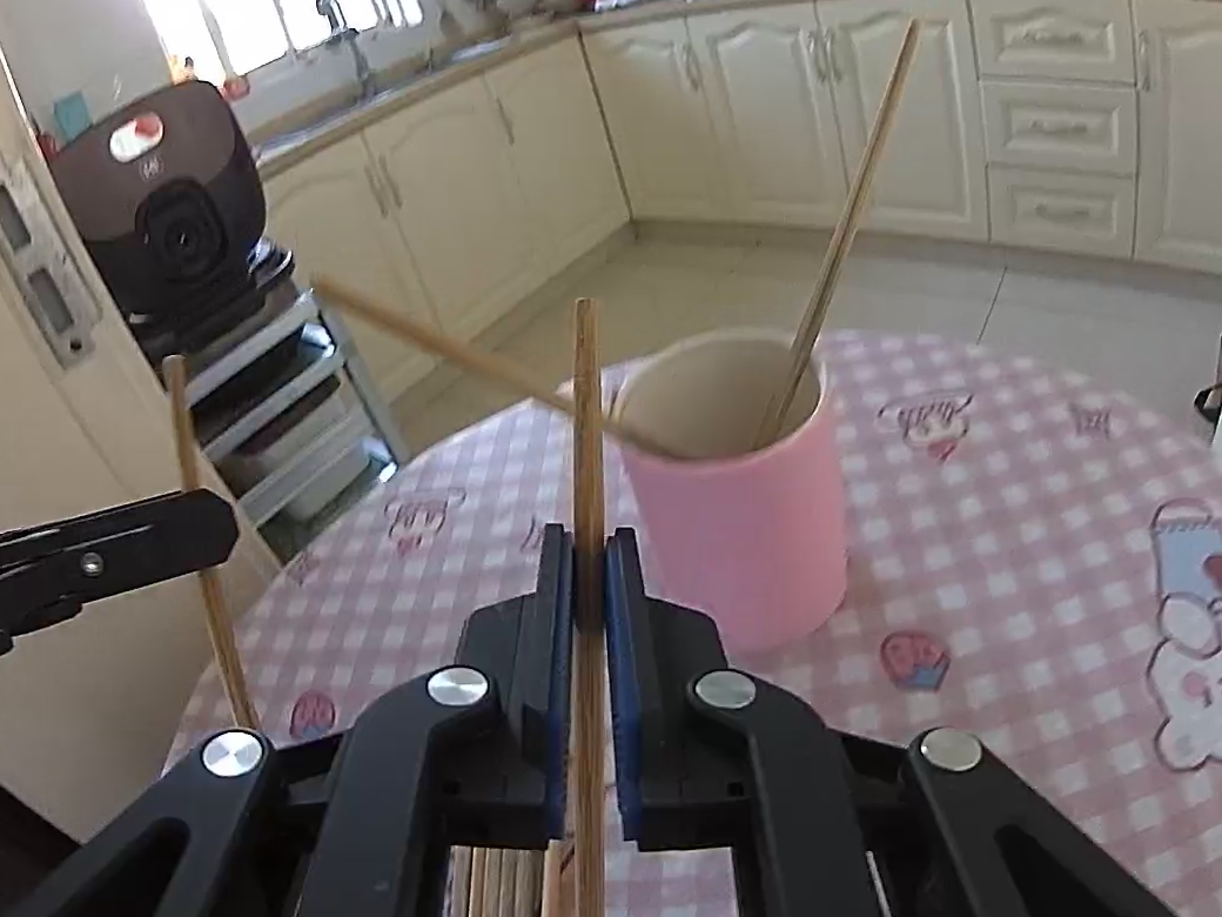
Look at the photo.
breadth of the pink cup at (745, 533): 7.2cm
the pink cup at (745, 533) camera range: 23.9cm
